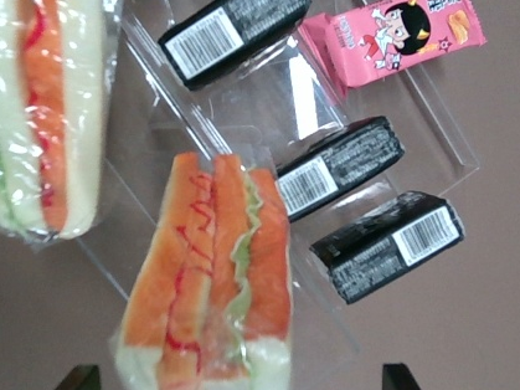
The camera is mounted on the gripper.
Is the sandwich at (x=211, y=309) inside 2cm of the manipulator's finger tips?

no

